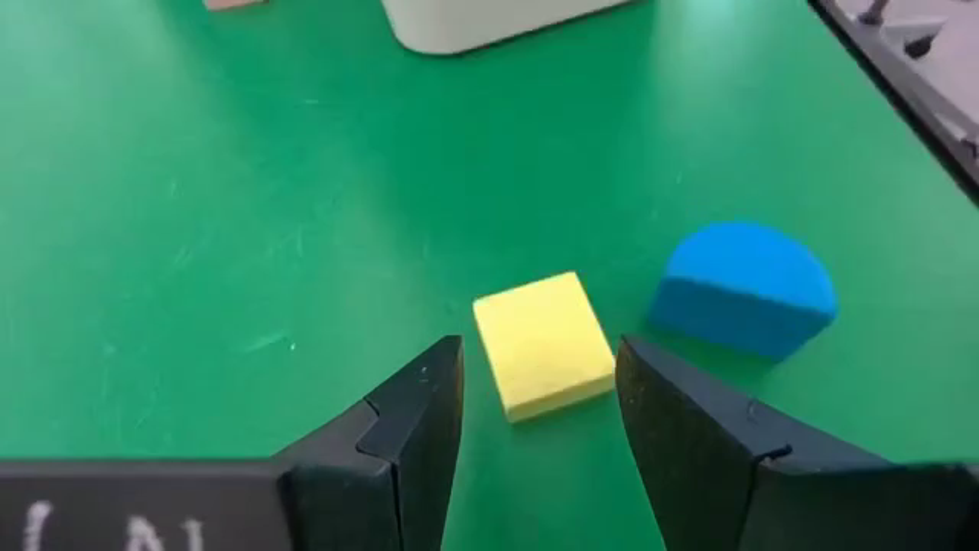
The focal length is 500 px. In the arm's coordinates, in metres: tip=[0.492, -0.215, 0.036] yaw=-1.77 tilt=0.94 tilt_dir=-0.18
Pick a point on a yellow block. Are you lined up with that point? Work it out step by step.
Yellow block: at (552, 360)
Spot straight below the gripper: (536, 392)
Offset right in the picture ≈ 0.004 m
Offset up in the picture ≈ 0.008 m
Picture right, in the arm's axes = (cos(yaw), sin(yaw)) = (cos(-1.77), sin(-1.77)) = (-0.198, -0.980)
Picture up, in the arm's axes = (-sin(yaw), cos(yaw)) = (0.980, -0.198)
Move = offset right × picture right + offset up × picture up = 0.004 × (-0.198, -0.980) + 0.008 × (0.980, -0.198) = (0.007, -0.006) m
Goal = tip + move = (0.492, -0.215) + (0.007, -0.006) = (0.499, -0.221) m
Length of the move = √(0.007² + (-0.006)²) = 0.009 m
Lined up (within 0.02 m)? 0.009 < 0.02, so yes
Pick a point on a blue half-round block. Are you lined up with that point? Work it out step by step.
Blue half-round block: at (745, 296)
Spot straight below the gripper: (536, 392)
Offset right in the picture ≈ 0.050 m
Offset up in the picture ≈ 0.016 m
Picture right, in the arm's axes = (cos(yaw), sin(yaw)) = (cos(-1.77), sin(-1.77)) = (-0.198, -0.980)
Picture up, in the arm's axes = (-sin(yaw), cos(yaw)) = (0.980, -0.198)
Move = offset right × picture right + offset up × picture up = 0.050 × (-0.198, -0.980) + 0.016 × (0.980, -0.198) = (0.006, -0.052) m
Goal = tip + move = (0.492, -0.215) + (0.006, -0.052) = (0.498, -0.267) m
Length of the move = √(0.006² + (-0.052)²) = 0.052 m
Lined up (within 0.02 m)? 0.052 ≥ 0.02, so no
